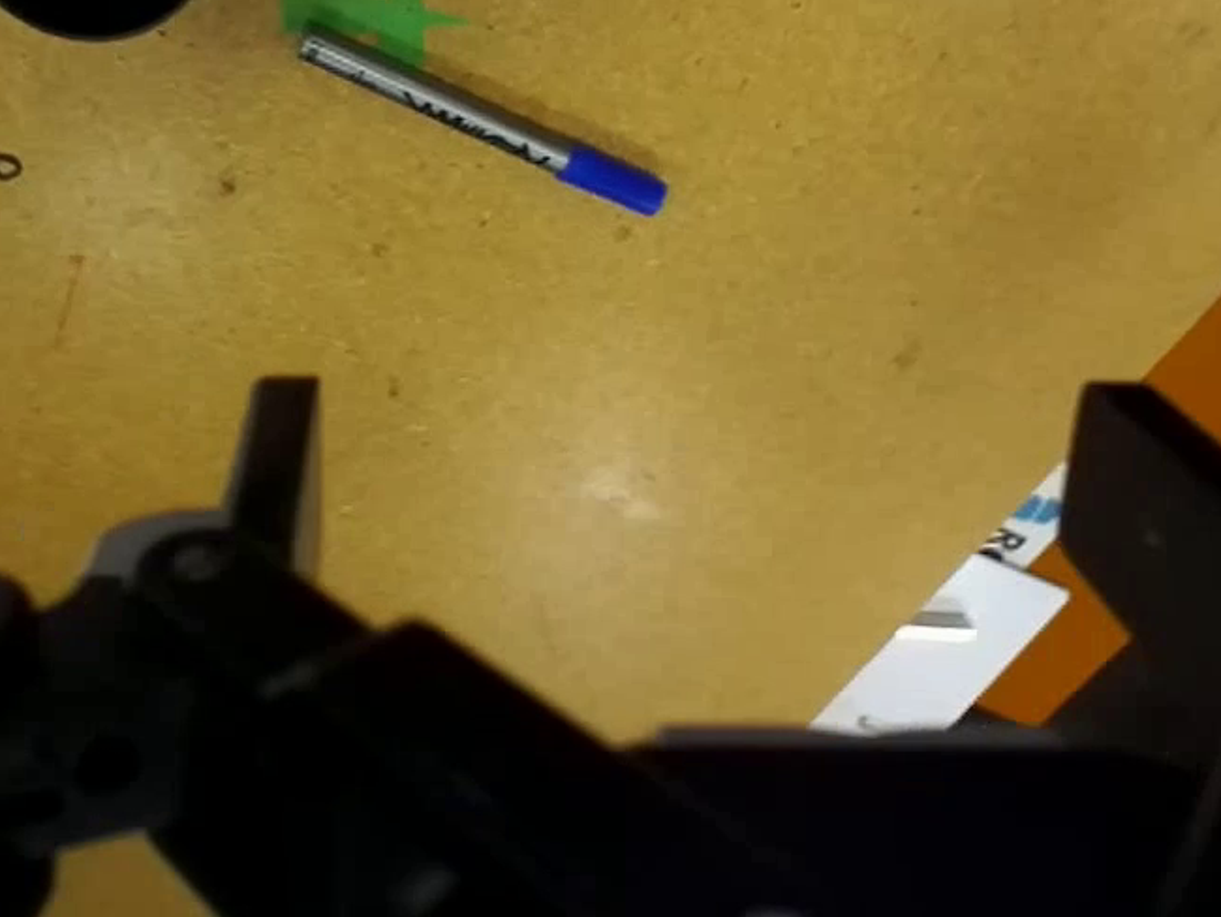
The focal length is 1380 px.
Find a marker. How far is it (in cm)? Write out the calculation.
Pixel: (590, 173)
Edges: (301, 42), (662, 202)
Apparent size = √((662 - 301)² + (202 - 42)²) = 395 px
Physical size ≈ 16.7 cm
Distance from the camera = focal length · physical size / apparent size = 1380 · 16.7 / 395 = 58.3 cm
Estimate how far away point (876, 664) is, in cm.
90.8
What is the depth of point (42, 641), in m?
0.111
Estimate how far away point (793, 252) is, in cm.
61.9
